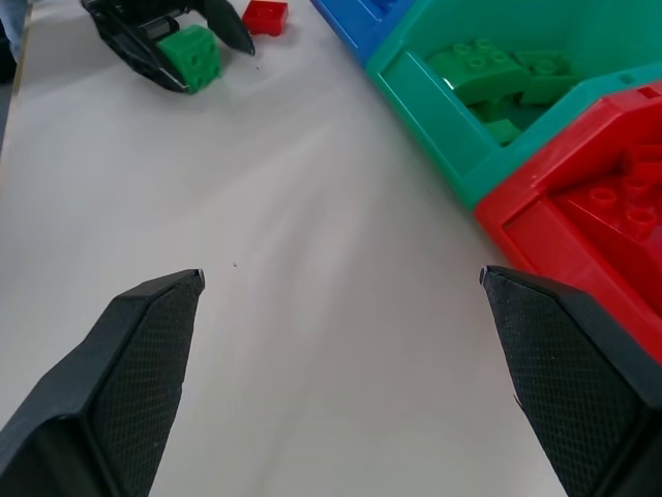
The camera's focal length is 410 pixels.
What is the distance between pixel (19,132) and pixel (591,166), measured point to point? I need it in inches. 12.5 in
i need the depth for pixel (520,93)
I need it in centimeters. 25.4 cm
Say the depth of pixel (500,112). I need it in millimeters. 255 mm
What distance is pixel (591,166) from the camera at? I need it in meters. 0.176 m
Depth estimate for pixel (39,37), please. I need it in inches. 12.4 in
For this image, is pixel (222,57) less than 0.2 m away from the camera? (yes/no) no
